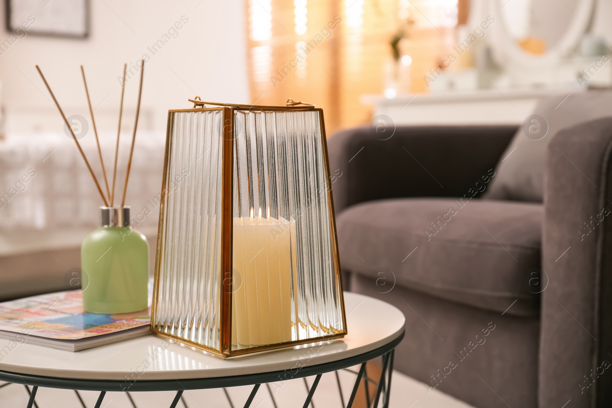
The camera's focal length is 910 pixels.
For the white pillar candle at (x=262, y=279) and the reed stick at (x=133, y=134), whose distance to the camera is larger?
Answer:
reed stick
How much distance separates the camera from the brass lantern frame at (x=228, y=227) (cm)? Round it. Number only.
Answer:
86
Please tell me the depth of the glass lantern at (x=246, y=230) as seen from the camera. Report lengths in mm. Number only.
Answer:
884
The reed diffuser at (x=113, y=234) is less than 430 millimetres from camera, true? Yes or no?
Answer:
No.
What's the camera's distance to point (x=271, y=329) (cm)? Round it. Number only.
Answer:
88
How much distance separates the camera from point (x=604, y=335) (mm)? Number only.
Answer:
1230
